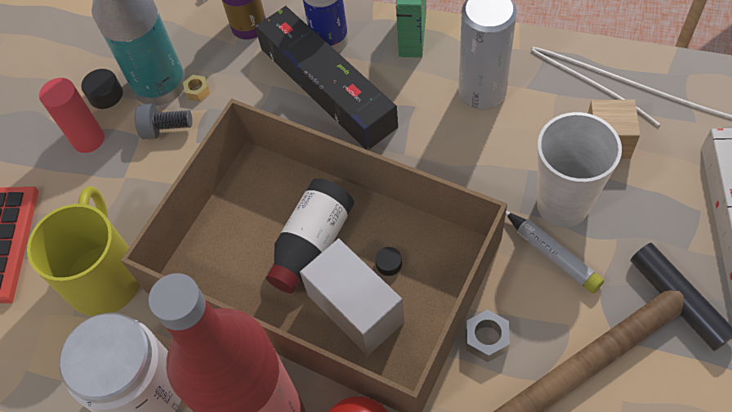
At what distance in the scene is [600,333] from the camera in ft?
2.516

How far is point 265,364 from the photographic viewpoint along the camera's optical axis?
0.578 m

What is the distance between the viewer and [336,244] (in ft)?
2.502

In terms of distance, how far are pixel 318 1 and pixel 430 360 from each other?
407mm

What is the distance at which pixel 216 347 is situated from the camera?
0.536m

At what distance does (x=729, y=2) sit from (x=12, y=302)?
182.6cm

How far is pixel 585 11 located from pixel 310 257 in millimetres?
1487

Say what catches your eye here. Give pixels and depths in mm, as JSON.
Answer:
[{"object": "box", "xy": [411, 27], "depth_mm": 894}, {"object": "jar", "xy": [117, 366], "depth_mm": 671}, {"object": "can", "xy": [485, 51], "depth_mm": 809}, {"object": "cap", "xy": [388, 261], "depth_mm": 801}]

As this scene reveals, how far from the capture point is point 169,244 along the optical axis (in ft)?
2.698

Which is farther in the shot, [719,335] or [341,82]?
[341,82]

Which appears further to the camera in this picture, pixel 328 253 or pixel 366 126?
pixel 366 126

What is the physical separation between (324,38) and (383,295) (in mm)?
336

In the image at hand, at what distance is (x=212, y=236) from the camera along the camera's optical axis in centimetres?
84.3

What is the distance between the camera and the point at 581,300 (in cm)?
78.4

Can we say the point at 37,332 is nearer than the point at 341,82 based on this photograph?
Yes

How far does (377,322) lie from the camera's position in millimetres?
726

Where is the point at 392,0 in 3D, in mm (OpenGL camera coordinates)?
(68, 526, -2099)

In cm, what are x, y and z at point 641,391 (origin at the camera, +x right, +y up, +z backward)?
(24.8, -16.7, -73.8)
